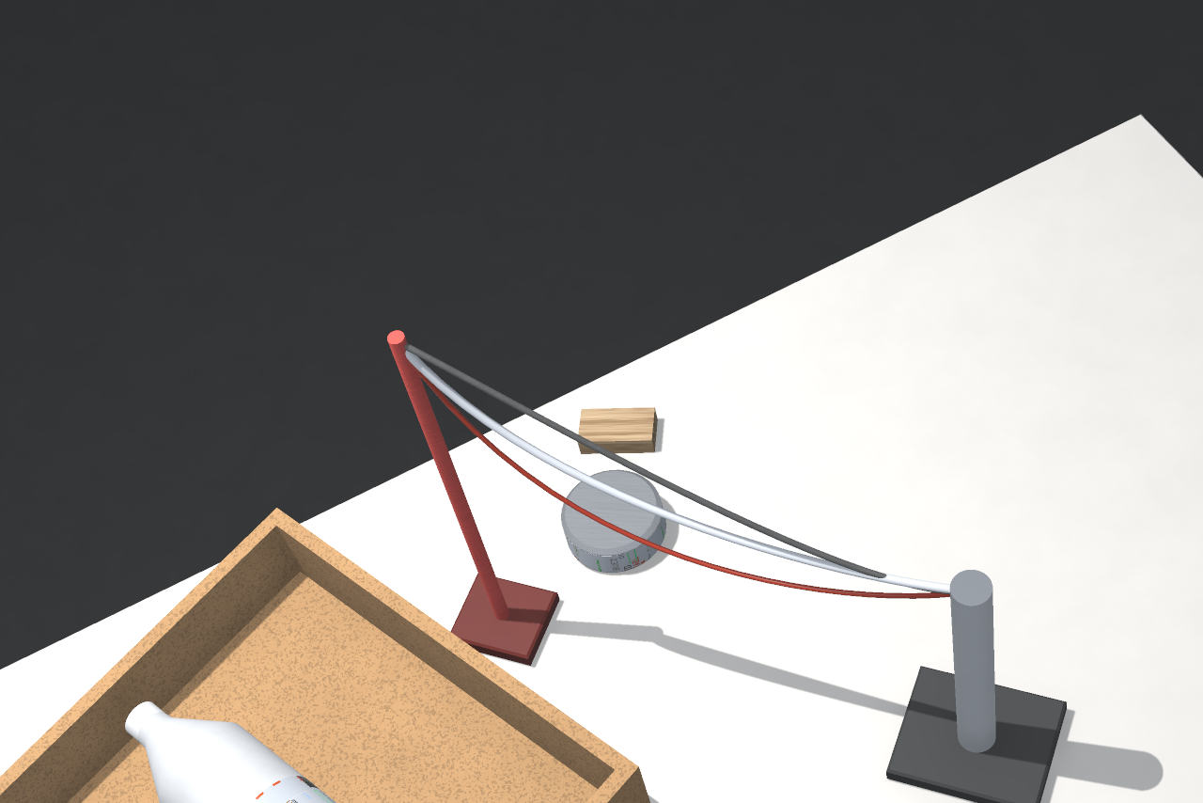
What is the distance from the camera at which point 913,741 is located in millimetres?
1583

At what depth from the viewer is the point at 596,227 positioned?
3158mm

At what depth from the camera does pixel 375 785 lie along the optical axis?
1.648m

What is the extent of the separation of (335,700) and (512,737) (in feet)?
0.508

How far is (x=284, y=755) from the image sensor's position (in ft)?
5.504

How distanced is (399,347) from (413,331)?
5.513 ft

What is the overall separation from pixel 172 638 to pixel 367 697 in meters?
0.164

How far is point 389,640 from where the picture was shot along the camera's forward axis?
172.6 cm

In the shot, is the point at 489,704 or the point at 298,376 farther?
the point at 298,376

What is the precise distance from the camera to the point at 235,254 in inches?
127.74

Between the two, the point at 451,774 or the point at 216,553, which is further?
the point at 216,553

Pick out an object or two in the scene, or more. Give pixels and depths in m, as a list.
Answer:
- can (605,542): 1.712 m

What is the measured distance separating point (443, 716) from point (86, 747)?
28.6 cm

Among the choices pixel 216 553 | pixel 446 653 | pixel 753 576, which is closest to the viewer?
pixel 753 576

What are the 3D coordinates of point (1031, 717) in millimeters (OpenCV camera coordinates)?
(325, 239, 1579)

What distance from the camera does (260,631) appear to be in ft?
5.749

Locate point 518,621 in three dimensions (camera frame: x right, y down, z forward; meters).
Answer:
(-0.068, 0.179, 1.704)

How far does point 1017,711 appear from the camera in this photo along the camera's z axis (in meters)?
1.584
